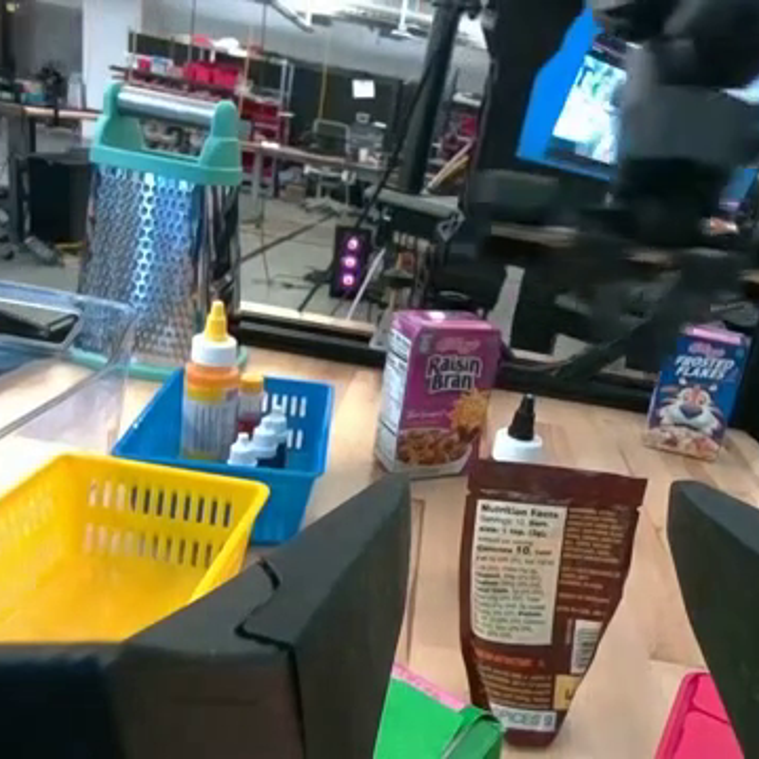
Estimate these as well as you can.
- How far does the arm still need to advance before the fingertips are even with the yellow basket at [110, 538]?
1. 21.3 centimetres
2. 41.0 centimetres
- 1. 21.3 centimetres
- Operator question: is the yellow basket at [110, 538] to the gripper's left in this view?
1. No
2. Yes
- 2. Yes
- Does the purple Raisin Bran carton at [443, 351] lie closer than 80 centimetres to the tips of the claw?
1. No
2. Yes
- 2. Yes
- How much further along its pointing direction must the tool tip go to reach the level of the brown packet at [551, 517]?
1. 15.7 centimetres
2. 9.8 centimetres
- 1. 15.7 centimetres
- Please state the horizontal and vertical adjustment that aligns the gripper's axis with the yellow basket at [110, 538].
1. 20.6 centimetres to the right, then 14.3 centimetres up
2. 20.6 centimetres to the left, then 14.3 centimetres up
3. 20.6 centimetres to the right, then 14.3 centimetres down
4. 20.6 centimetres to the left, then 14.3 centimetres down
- 4. 20.6 centimetres to the left, then 14.3 centimetres down
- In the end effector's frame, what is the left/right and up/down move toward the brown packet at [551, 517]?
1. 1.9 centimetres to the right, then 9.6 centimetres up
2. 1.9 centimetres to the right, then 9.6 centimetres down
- 2. 1.9 centimetres to the right, then 9.6 centimetres down
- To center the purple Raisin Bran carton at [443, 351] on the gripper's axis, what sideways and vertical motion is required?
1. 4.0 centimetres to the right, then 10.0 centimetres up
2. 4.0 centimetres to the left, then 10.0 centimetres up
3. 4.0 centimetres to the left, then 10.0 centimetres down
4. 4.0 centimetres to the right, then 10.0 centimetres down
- 3. 4.0 centimetres to the left, then 10.0 centimetres down
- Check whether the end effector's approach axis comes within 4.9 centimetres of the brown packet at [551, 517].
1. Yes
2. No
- 2. No
